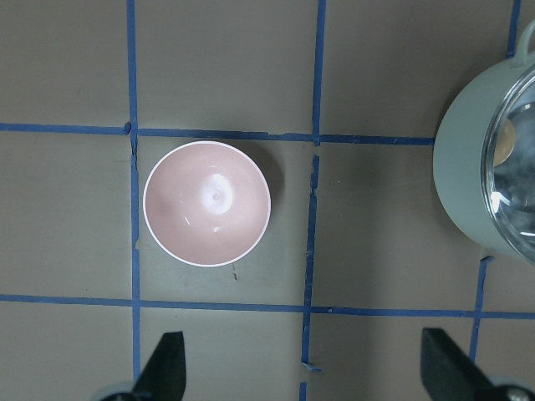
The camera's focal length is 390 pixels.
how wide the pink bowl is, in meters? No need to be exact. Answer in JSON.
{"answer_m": 0.15}
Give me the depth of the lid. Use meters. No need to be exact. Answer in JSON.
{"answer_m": 0.46}
